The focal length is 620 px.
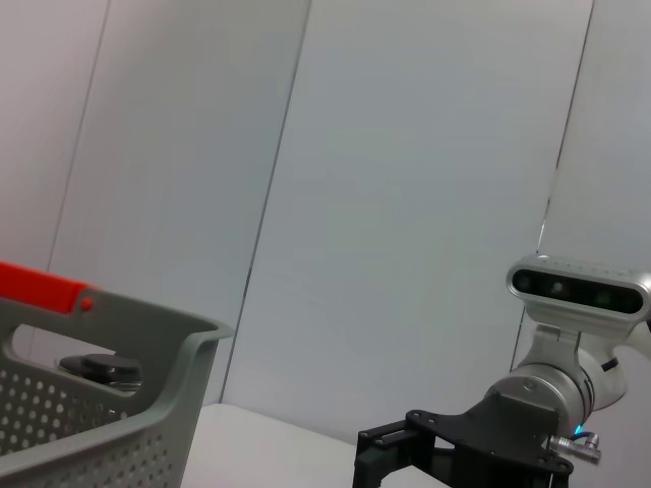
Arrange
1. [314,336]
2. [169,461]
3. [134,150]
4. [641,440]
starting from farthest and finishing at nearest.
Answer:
[314,336] → [641,440] → [134,150] → [169,461]

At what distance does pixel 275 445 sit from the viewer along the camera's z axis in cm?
77.3

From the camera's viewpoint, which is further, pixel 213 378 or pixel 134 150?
pixel 213 378

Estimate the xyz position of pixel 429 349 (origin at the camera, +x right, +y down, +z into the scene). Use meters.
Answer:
(0.153, 0.139, 0.851)

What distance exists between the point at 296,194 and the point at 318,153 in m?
0.069

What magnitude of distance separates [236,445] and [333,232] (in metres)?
0.321

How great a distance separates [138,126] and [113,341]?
285 mm

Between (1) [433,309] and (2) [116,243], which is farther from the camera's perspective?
(1) [433,309]

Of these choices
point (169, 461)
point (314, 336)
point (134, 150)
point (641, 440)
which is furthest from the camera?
point (314, 336)

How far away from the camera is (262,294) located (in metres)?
0.907

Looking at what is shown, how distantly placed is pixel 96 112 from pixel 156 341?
266 mm

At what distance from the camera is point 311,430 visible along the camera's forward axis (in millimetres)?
879

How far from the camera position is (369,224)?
2.883 feet

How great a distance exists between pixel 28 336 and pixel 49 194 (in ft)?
0.436

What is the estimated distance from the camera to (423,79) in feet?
2.869

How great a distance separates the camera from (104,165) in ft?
1.945

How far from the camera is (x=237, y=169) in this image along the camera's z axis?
82.3 cm

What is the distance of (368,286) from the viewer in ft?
2.869

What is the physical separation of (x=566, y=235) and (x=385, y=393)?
1.058 ft

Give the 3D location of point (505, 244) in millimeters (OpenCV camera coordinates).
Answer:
(251, -5, 836)

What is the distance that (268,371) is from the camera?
89.9 centimetres

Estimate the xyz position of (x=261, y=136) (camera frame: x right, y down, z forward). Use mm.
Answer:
(-79, -156, 869)

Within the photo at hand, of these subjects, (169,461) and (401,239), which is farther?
(401,239)
